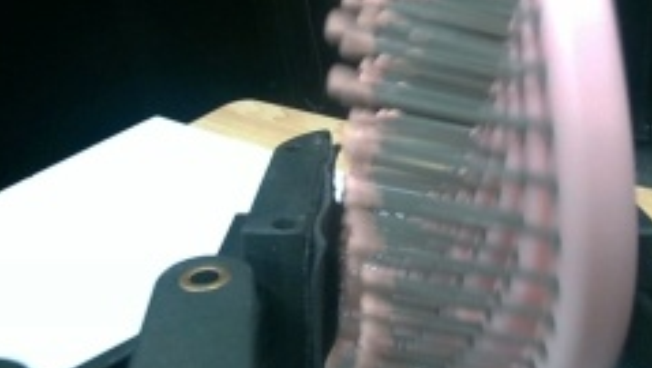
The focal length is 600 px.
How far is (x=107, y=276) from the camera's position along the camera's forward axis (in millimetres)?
369

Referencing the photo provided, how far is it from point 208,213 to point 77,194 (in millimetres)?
118

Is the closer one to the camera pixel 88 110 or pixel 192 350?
pixel 192 350

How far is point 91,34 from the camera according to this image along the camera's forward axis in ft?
4.014

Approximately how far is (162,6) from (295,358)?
4.394 feet

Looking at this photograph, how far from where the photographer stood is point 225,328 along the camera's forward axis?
0.066m

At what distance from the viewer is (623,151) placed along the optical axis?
0.060 m

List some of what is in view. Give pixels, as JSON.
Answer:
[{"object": "pink brush", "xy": [478, 154]}]

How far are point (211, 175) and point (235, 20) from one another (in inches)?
41.98

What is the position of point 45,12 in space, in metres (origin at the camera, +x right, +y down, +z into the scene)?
(-0.533, -0.329, 1.149)

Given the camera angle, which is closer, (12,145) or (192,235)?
(192,235)

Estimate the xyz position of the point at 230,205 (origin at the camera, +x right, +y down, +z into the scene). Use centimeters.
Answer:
(-6.5, 1.4, 41.7)

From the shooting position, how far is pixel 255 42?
1498 mm

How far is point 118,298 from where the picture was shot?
13.75 inches

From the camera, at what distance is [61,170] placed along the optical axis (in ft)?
1.653

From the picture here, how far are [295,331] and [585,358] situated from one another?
3.7cm

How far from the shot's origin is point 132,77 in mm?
1311

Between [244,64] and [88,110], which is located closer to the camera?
[88,110]
